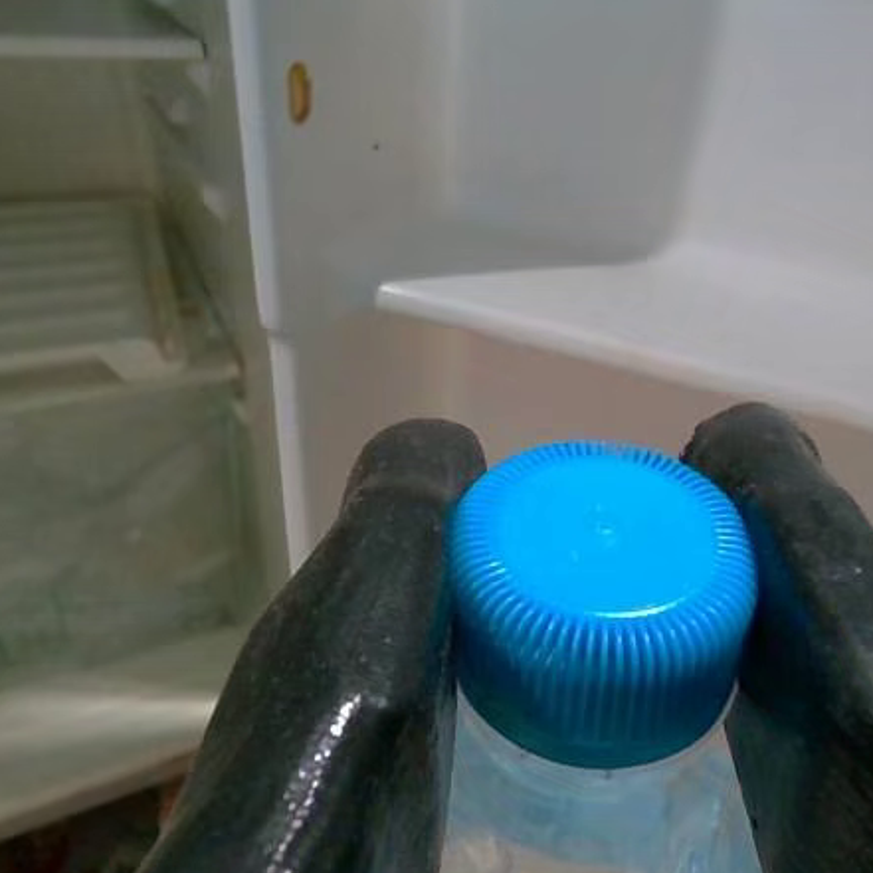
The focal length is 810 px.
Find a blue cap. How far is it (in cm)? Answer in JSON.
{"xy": [606, 590], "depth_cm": 7.0}
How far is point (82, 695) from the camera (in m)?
0.521
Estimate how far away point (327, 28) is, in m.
0.214
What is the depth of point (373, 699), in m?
0.058
